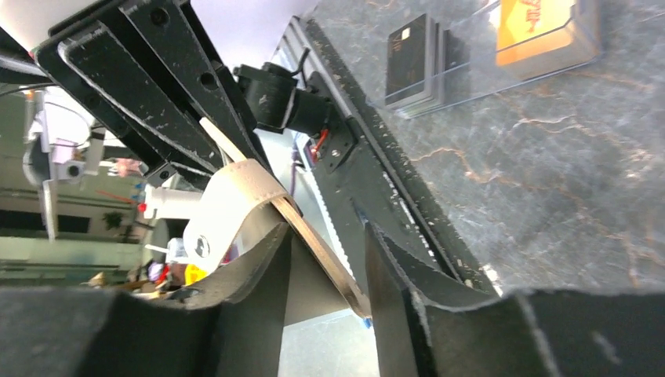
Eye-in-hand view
Estimate how far from the lens the dark grey card at 408,59 is. I need it in cm. A rough figure will do. Number only. 35
whats closer to the camera pixel 376,49 or pixel 581,158 pixel 581,158
How far is pixel 328,192 from me, looking through this camera? I need it in cm. A rough figure will do. Number only. 50
What is the distance between the camera and the orange box at 545,27? I need it in cm. A rough figure will do. Number only. 25
Could you estimate how far pixel 198,181 is from the camera? I need it in cm. A rough figure will do. Number only. 21
What distance is there between the dark grey card at 408,59 and the orange box at 545,27? I need it in cm. A rough figure will do. Number only. 13
I want the one farther from the camera, pixel 452,69 or pixel 560,268. pixel 452,69
From the camera, how far is pixel 579,26? I need it in cm. A rough figure will do. Number only. 23
